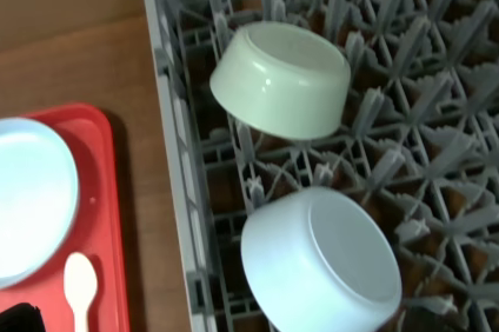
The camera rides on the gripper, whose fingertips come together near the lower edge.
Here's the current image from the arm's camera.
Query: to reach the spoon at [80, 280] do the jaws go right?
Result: No.
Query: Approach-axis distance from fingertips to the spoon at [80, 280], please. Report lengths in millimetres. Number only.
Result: 225
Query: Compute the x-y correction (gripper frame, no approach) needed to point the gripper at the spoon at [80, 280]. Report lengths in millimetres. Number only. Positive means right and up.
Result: [-137, -168]
